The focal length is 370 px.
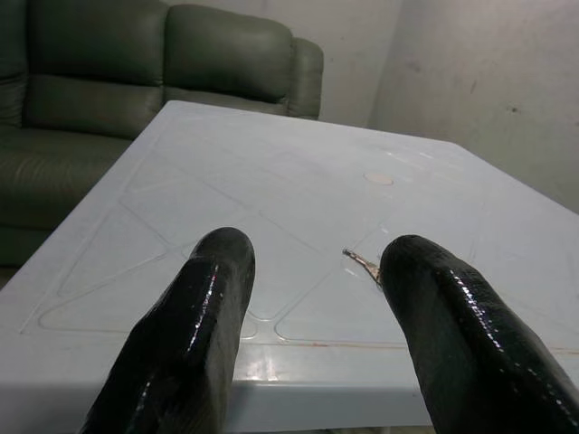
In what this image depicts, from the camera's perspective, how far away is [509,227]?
20.58 inches

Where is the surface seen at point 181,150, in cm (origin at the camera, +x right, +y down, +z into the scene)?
(-17.1, -10.1, 56.3)

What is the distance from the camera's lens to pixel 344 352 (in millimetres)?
246

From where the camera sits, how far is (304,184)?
52.7 cm

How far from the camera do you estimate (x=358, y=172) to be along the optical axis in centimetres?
63.3

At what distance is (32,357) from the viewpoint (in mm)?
197

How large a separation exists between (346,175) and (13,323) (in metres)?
0.475

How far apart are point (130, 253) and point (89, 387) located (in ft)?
0.415

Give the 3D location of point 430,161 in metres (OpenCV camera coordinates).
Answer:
(0.295, -0.119, 0.795)

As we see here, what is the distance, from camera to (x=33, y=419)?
0.635 feet

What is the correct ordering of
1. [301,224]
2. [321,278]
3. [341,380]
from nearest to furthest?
1. [341,380]
2. [321,278]
3. [301,224]

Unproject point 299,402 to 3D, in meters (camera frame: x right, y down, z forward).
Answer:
(0.004, 0.110, 0.217)

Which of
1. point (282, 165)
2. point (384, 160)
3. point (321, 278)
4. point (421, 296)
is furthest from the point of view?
point (384, 160)

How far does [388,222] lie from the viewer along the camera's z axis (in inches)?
17.90

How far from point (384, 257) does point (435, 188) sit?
565mm

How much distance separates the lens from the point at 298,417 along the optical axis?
8.68 inches

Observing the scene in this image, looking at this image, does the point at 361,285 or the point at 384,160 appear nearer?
the point at 361,285

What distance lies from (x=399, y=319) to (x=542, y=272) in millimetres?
406

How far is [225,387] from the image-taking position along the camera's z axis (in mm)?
72

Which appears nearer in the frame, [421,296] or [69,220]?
[421,296]

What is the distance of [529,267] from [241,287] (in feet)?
1.433

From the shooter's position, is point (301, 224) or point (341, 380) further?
point (301, 224)
